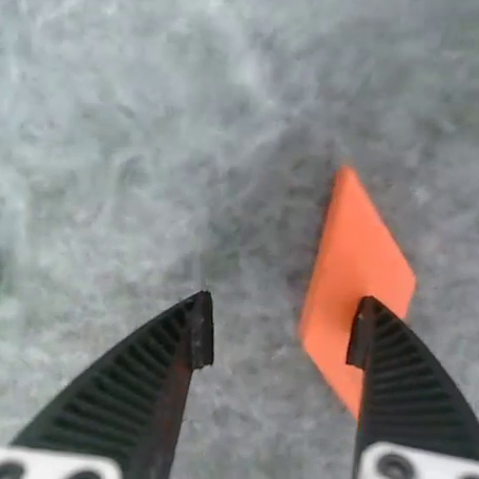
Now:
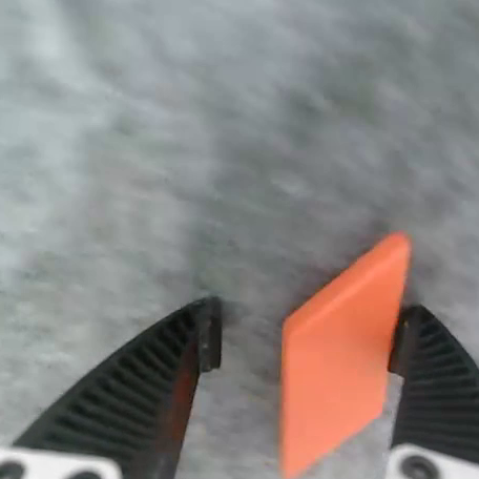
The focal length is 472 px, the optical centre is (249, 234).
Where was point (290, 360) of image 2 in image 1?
hidden
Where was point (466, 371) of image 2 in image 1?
on the gripper
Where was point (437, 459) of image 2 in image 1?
on the gripper
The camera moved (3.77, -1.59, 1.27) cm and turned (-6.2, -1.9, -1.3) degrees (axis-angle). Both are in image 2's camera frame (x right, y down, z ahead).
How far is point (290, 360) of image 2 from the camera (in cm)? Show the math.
Same point in image 1: hidden, so can't triangulate
Estimated depth ≈ 11.9 cm
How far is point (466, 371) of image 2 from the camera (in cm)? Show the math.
Same point in image 1: it moves with the camera, so can't triangulate
Estimated depth ≈ 9.7 cm
